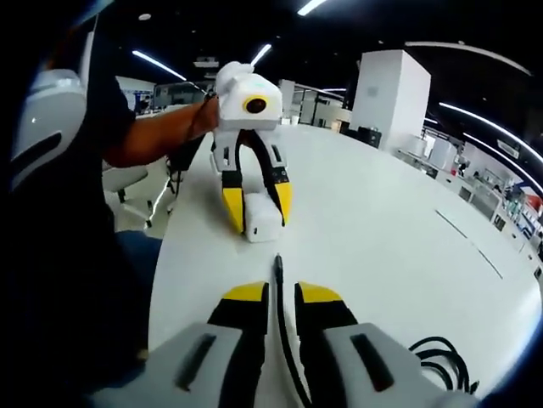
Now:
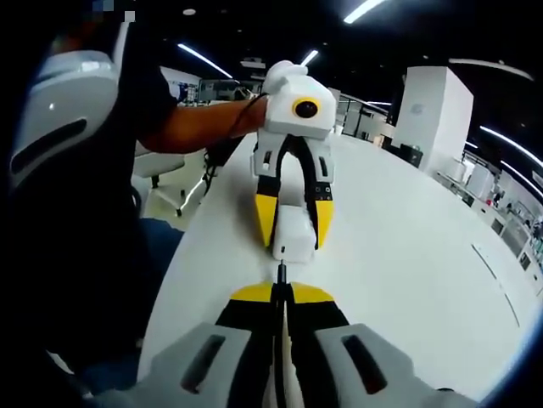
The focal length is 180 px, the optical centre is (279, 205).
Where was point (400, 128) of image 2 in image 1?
[357, 112]
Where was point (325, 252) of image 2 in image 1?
[291, 228]
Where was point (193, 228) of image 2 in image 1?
[171, 230]
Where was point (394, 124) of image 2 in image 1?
[350, 108]
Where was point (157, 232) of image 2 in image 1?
[135, 243]
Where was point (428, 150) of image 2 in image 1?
[386, 130]
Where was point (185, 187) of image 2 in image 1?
[151, 197]
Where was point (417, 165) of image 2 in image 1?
[376, 145]
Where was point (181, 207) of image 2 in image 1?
[150, 218]
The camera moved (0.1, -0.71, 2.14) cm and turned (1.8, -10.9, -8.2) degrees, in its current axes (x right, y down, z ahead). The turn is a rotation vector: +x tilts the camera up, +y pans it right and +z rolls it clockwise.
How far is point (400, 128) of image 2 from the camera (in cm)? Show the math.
Same point in image 1: (357, 112)
Lens distortion: too large to triangulate
Depth by eye ≈ 246.9 cm
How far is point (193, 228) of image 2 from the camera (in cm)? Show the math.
Same point in image 1: (171, 230)
Lens distortion: too large to triangulate
Depth by eye ≈ 18.4 cm
